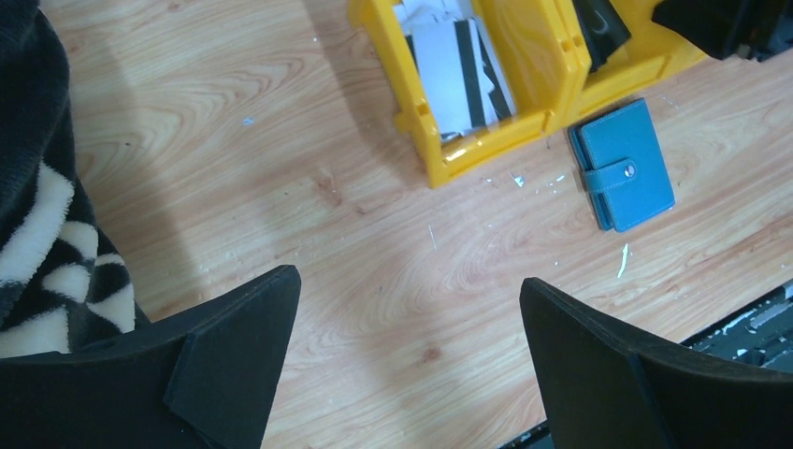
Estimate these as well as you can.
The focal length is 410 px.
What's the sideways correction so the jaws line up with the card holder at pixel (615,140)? My estimate is 7.3 inches to the right.
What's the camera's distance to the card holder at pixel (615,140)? It's 14.1 inches away.
